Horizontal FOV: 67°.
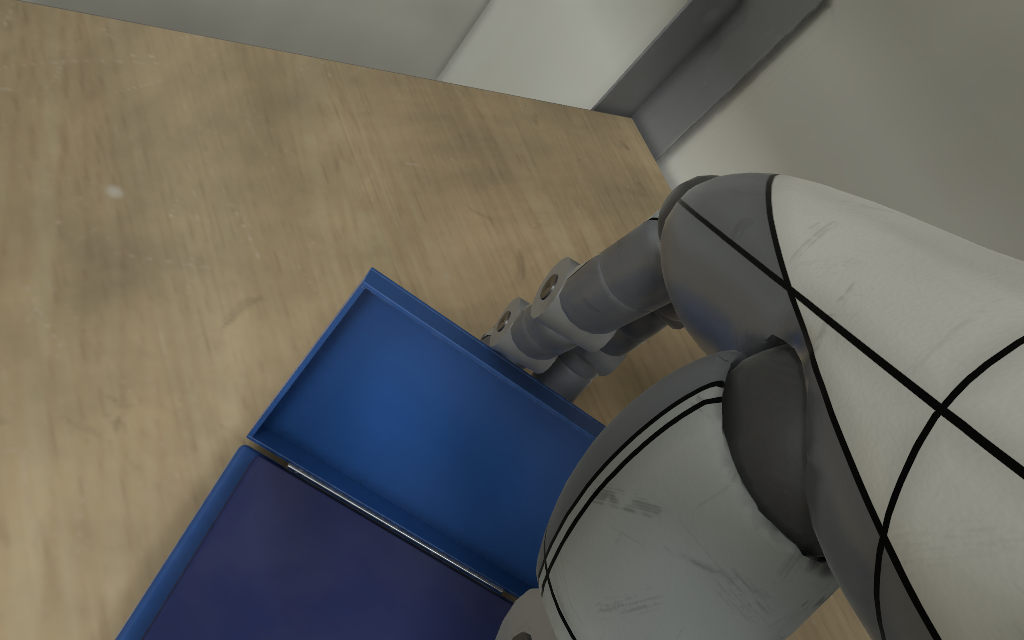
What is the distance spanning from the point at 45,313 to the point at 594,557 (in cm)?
19.9

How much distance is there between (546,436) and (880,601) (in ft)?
0.52

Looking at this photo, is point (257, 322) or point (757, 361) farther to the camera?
point (257, 322)

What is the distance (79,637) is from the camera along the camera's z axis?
0.619 feet

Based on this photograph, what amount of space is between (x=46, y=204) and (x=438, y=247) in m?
0.14

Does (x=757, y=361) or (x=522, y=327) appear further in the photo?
(x=522, y=327)

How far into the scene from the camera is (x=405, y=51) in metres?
0.63

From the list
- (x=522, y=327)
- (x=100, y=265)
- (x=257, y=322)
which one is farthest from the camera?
(x=257, y=322)

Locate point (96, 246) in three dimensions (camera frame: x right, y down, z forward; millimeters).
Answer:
(-131, -23, 244)

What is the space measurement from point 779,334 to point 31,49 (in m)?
0.28

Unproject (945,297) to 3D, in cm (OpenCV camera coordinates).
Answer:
(4.1, -0.2, 7.3)

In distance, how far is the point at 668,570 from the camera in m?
0.09

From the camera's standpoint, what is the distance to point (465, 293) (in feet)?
1.07

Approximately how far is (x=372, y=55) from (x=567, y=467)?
18.99 inches

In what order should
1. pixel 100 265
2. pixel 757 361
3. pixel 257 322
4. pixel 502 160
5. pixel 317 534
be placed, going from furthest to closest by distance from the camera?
pixel 502 160 → pixel 257 322 → pixel 100 265 → pixel 317 534 → pixel 757 361

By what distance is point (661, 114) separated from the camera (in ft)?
1.59

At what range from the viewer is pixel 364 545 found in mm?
228

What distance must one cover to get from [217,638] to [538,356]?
106mm

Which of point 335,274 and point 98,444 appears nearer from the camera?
point 98,444

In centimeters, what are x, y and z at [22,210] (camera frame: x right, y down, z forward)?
(-14.9, -3.3, 23.7)

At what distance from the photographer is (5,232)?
0.23 meters

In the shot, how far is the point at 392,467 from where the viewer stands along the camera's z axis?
237 mm

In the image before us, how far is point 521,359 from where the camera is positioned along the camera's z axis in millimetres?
206
